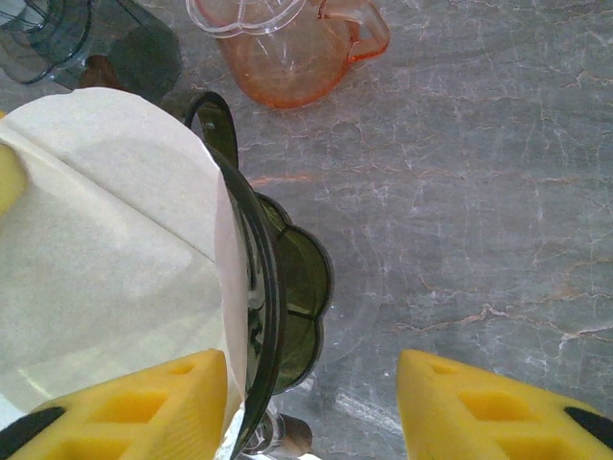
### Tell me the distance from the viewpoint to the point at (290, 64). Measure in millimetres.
Approximately 278 mm.

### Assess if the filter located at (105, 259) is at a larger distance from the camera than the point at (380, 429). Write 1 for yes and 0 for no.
0

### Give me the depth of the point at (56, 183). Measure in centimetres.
Approximately 10.6 cm.

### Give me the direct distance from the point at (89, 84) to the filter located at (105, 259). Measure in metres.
Approximately 0.169 m.

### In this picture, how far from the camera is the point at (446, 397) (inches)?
Approximately 2.6 in.

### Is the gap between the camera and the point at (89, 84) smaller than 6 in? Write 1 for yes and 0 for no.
0

